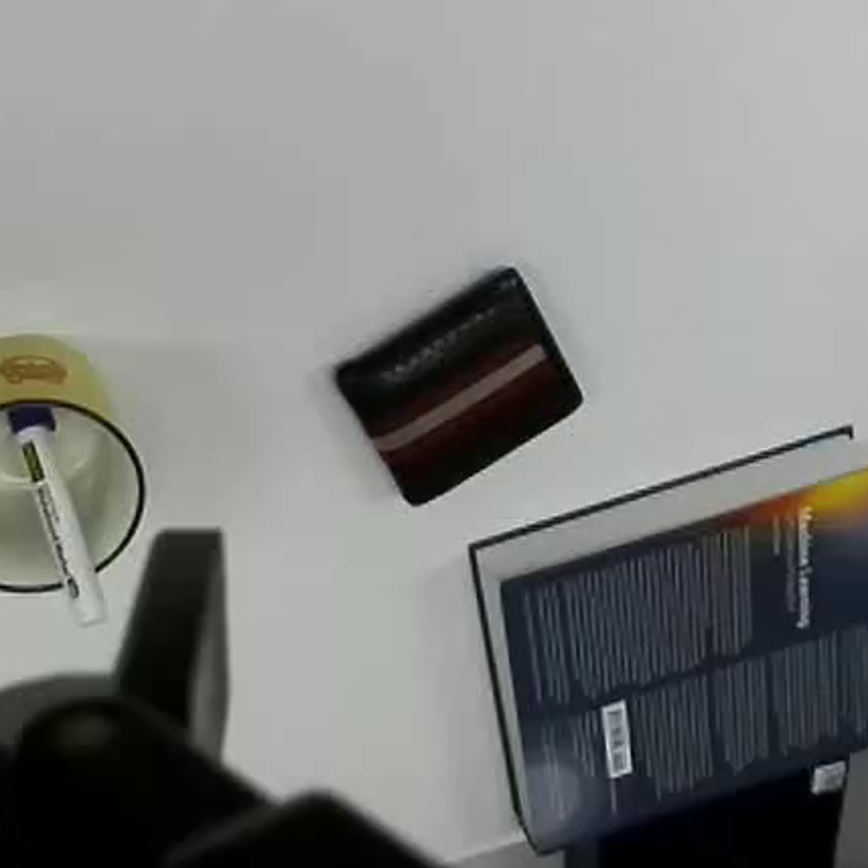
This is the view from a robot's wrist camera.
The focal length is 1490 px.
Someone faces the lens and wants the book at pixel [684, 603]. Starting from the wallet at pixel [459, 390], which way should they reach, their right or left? Left
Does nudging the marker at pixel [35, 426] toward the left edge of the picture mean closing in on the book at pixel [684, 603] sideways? No
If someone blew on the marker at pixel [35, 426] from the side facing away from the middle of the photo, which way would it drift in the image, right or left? Right
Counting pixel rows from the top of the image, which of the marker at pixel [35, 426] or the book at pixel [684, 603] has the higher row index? The book
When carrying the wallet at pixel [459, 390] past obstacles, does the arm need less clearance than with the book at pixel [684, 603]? Yes
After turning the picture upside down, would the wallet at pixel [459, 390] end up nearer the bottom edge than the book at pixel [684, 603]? Yes
